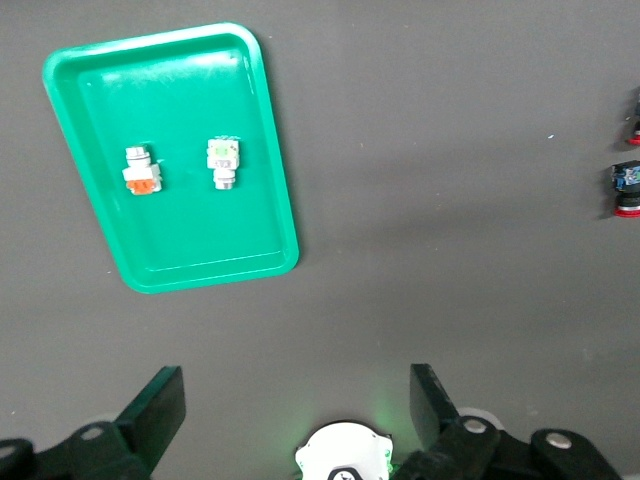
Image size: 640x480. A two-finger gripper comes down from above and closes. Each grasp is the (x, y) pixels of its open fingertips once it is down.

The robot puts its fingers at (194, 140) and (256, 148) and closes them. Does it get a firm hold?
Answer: Yes

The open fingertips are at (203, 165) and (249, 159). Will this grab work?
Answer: Yes

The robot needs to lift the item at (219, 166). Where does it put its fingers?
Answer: [[204, 161], [247, 164]]

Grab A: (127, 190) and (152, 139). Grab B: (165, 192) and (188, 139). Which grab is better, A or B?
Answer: A

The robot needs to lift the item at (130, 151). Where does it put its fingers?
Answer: [[144, 135], [148, 199]]

